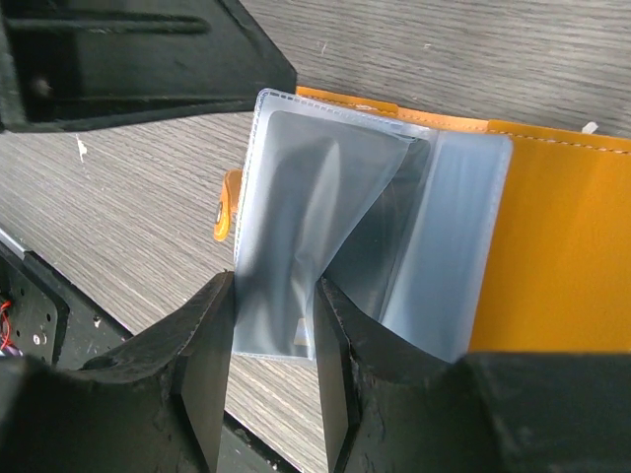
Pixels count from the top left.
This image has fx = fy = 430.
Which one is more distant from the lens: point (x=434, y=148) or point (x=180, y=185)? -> Looks like point (x=180, y=185).
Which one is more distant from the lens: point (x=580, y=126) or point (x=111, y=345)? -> Looks like point (x=111, y=345).
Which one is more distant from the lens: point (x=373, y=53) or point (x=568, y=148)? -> Looks like point (x=373, y=53).
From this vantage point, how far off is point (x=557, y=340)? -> About 15.2 centimeters.
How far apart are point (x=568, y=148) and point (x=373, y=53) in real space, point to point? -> Estimated: 7.9 centimeters.
